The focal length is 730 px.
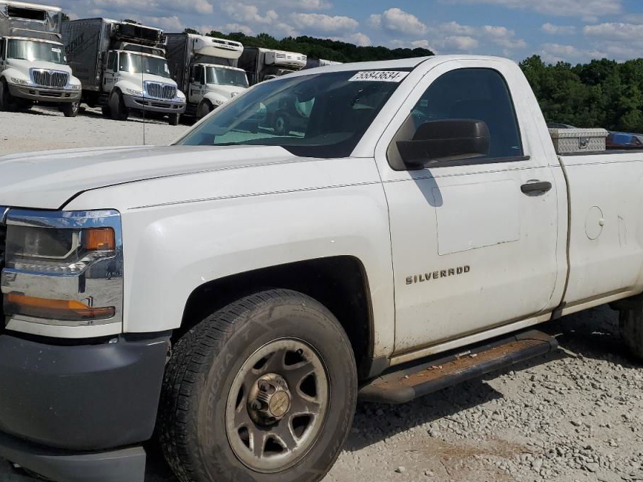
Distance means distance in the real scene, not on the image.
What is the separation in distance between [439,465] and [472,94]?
197 centimetres

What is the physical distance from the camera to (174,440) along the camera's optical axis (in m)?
2.71

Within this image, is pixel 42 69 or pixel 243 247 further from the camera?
pixel 42 69

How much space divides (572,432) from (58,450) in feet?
8.86

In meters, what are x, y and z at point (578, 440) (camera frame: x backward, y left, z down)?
(-3.94, -1.35, 1.05)

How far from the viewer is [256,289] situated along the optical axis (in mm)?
3029

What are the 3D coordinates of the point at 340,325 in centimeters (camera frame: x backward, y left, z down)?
(-310, -8, 35)

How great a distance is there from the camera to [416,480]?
3438mm

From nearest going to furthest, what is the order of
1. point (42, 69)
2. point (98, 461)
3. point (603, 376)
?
point (98, 461), point (603, 376), point (42, 69)

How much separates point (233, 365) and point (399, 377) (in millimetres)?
1027

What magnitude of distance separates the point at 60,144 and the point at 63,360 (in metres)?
13.9

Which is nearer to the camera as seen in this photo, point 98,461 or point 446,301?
point 98,461

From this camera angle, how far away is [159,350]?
2589mm

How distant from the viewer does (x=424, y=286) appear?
3.39 metres

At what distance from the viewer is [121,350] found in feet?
8.31

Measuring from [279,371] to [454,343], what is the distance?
3.56 feet

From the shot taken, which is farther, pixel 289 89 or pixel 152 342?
pixel 289 89

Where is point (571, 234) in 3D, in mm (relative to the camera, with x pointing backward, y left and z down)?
(-4142, -1406, -38)

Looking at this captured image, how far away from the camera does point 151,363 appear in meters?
2.57

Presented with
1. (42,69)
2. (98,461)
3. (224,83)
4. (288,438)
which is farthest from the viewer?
(224,83)

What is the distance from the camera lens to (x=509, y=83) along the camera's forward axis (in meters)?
4.16

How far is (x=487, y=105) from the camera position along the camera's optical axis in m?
4.10

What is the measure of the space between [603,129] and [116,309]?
3.66 metres
